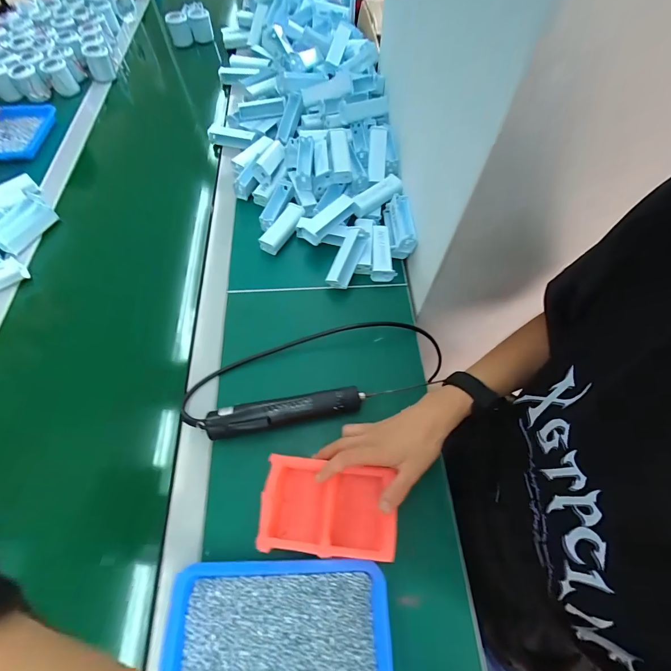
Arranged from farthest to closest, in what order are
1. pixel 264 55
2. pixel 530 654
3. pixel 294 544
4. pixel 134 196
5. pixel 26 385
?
1. pixel 134 196
2. pixel 264 55
3. pixel 26 385
4. pixel 530 654
5. pixel 294 544

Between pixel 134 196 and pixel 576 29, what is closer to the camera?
pixel 576 29

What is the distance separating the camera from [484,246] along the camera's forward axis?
0.42 metres

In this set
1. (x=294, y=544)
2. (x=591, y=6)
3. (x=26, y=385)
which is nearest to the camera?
(x=591, y=6)

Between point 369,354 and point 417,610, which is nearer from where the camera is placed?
point 417,610

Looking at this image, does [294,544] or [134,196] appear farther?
[134,196]

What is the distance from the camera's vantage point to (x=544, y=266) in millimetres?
440

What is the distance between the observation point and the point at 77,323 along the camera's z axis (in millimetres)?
1017

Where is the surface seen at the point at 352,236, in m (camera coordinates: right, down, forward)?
(0.029, -0.164, 0.548)

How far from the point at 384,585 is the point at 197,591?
198 mm

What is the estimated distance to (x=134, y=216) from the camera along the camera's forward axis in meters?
1.12

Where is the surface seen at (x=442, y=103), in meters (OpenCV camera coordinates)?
(0.100, -0.217, 0.311)

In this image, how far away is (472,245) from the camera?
1.356 ft

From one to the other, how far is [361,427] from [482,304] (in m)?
0.28

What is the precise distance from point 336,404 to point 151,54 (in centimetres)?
155.0

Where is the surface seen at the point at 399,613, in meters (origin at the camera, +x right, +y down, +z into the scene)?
(0.069, 0.299, 0.358)

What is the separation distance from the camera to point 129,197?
1112 mm

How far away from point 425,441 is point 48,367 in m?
0.83

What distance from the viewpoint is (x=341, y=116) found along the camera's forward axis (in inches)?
25.95

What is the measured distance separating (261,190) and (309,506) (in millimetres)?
540

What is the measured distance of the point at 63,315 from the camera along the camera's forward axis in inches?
39.08

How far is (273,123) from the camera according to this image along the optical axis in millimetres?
730

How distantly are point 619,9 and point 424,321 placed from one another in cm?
39.5
